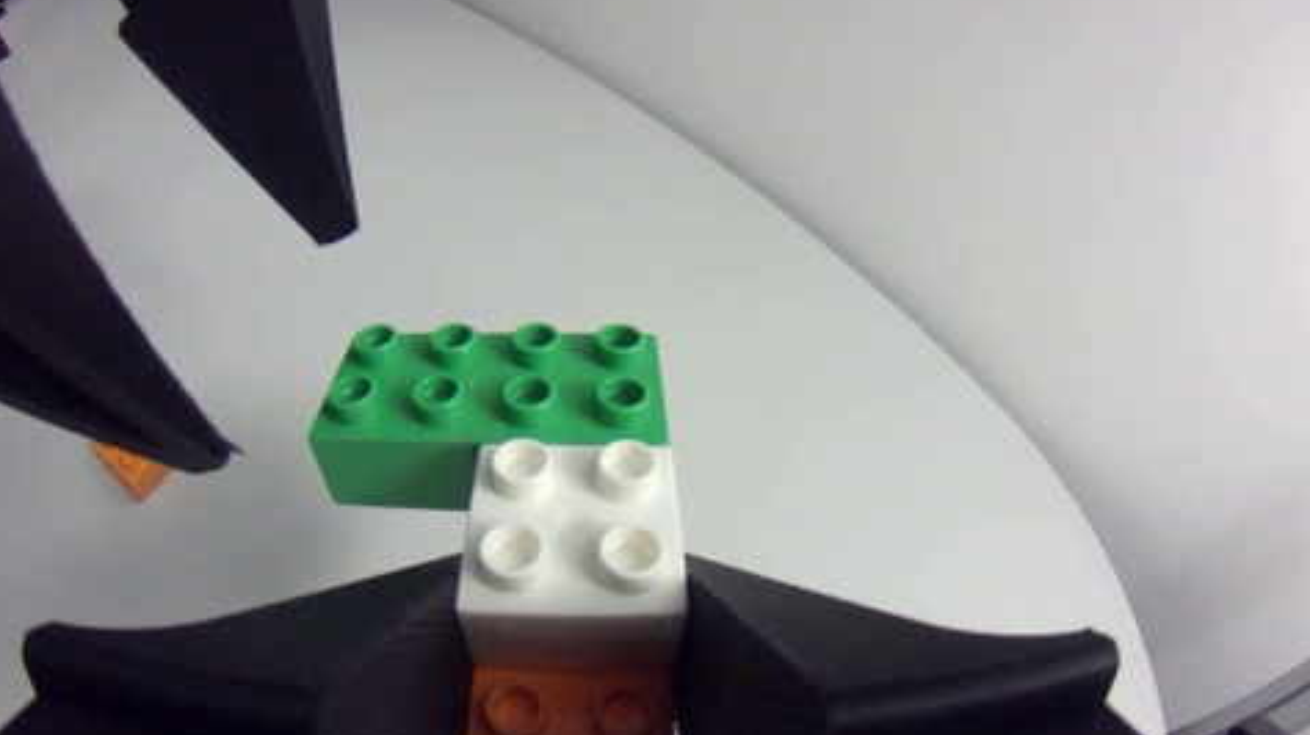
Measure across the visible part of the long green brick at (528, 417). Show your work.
Physical span: about 6.4 cm
Endpoints: (316, 417), (664, 417)
Span in the image = 664 - 316 = 348 px
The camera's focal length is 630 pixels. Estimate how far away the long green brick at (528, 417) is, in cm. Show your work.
Distance = focal length * physical span / span in the image = 630 * 6.4 / 348 = 11.6 cm
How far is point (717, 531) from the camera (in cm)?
33.3
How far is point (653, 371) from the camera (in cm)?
11.6
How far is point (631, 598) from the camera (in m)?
0.083
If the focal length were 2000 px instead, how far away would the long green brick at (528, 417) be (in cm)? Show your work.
Distance = focal length * physical span / span in the image = 2000 * 6.4 / 348 = 36.8 cm
